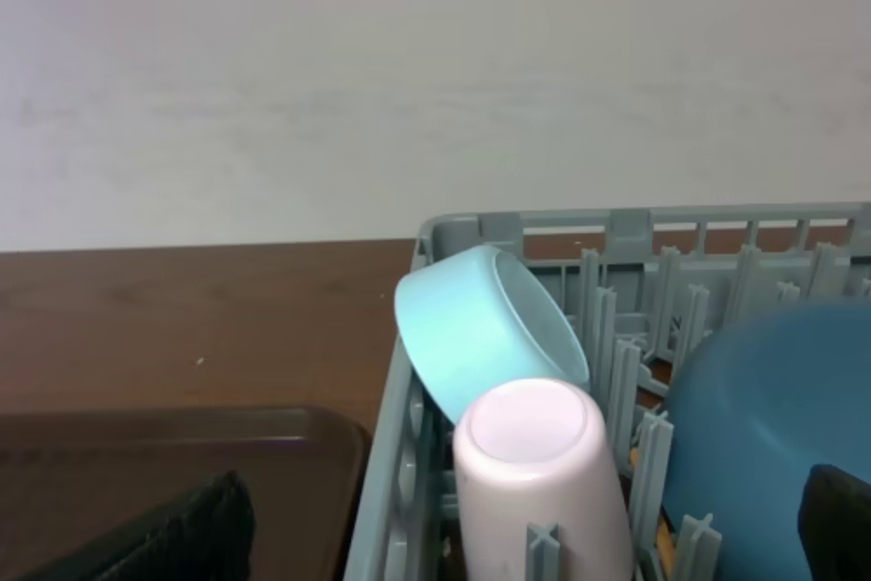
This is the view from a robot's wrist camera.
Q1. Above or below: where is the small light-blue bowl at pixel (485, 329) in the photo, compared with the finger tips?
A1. The small light-blue bowl at pixel (485, 329) appears above the finger tips in the photo.

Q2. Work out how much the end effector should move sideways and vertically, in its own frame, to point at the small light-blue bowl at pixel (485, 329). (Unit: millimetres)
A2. You'd move 13 mm to the left and 41 mm down.

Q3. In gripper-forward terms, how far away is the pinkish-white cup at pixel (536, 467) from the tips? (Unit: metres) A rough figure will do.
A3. 0.08 m.

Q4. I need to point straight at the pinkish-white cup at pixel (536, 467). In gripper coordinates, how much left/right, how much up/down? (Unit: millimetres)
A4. Aligning the claw with the pinkish-white cup at pixel (536, 467) in the gripper's frame takes 8 mm to the right and 58 mm down.

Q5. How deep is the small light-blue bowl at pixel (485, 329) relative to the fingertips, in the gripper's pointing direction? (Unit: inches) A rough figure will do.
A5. About 6 in along the axis.

